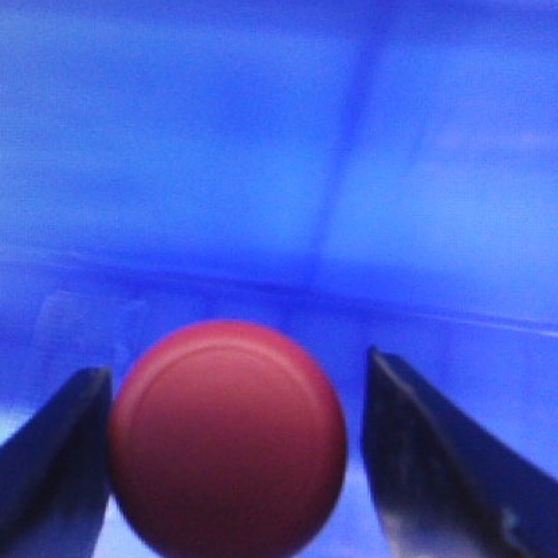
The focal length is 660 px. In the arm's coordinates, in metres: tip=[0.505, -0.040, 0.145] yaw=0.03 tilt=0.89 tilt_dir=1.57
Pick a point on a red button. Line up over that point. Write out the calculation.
Red button: at (227, 439)
Where the gripper would land: (242, 411)
Offset right in the image: about -0.003 m
Offset up in the image: about -0.007 m
Image right, in the arm's axes = (cos(yaw), sin(yaw)) = (cos(0.03), sin(0.03)) = (1.000, 0.030)
Image up, in the arm's axes = (-sin(yaw), cos(yaw)) = (-0.030, 1.000)
Move = offset right * image right + offset up * image up = -0.003 * (1.000, 0.030) + (-0.007) * (-0.030, 1.000) = (-0.003, -0.007) m
New position = tip + move = (0.505, -0.040) + (-0.003, -0.007) = (0.502, -0.047) m
Distance to move = sqrt((-0.003)^2 + (-0.007)^2) = 0.008 m
Lined up before moving (within 0.02 m)? 0.008 < 0.02, so yes
